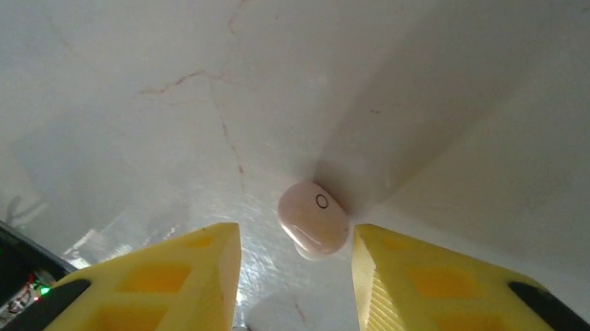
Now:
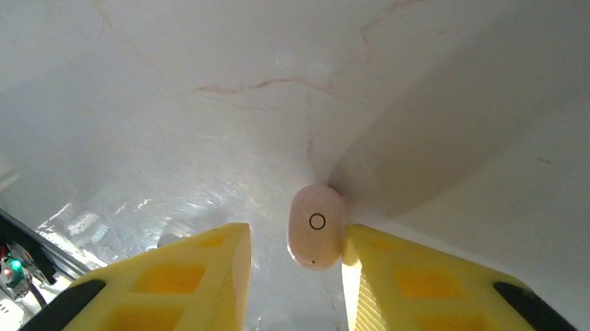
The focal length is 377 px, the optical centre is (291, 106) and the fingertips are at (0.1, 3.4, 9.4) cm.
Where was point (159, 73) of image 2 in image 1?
[112, 84]
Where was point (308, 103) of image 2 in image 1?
[213, 92]
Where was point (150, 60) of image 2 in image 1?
[103, 74]
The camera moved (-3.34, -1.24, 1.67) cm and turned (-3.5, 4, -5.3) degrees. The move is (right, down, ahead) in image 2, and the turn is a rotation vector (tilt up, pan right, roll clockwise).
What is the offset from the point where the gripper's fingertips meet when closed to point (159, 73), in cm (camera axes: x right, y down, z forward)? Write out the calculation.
Match in image 1: (112, 84)
Lens distortion: small
Corrected for the turn = (112, 84) rotated by (3.5, -4, 5.3) degrees = (81, 41)
Parallax in x = 81 - 159 = -78 px
Pixels from centre = 81 - 291 = -210 px
Depth = (focal length · move right - pixels from centre · move ahead) / parallax = (377 · (-3.34) - (-210) · 1.67) / (-78) = (-1259.18 - (-350.7)) / (-78) = -908.48 / (-78) = 11.6 cm
Right of the camera = (x - centre x) · depth / focal length = (159 - 291) · 11.6 / 377 = -4.1 cm
Down from the camera = (y - centre y) · depth / focal length = (73 - 106) · 11.6 / 377 = -1.0 cm
From the fingertips = (right, down, depth) - fingertips = (-4.1, -1.0, 11.6) - (0.1, 3.4, 9.4) = (-4.2, -4.4, 2.2) cm
Would the fingertips close on that exact spot? no
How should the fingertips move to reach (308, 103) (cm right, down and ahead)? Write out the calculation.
Match in image 1: (213, 92)
Lens distortion: small
Corrected for the turn = (213, 92) rotated by (3.5, -4, 5.3) degrees = (187, 60)
Parallax in x = 187 - 308 = -121 px
Pixels from centre = 187 - 291 = -104 px
Depth = (focal length · move right - pixels from centre · move ahead) / parallax = (377 · (-3.34) - (-104) · 1.67) / (-121) = (-1259.18 - (-173.68)) / (-121) = -1085.5 / (-121) = 9.0 cm
Right of the camera = (x - centre x) · depth / focal length = (308 - 291) · 9.0 / 377 = 0.4 cm
Down from the camera = (y - centre y) · depth / focal length = (103 - 106) · 9.0 / 377 = -0.1 cm
From the fingertips = (right, down, depth) - fingertips = (0.4, -0.1, 9.0) - (0.1, 3.4, 9.4) = (0.3, -3.5, -0.4) cm
Would the fingertips close on that exact spot? no
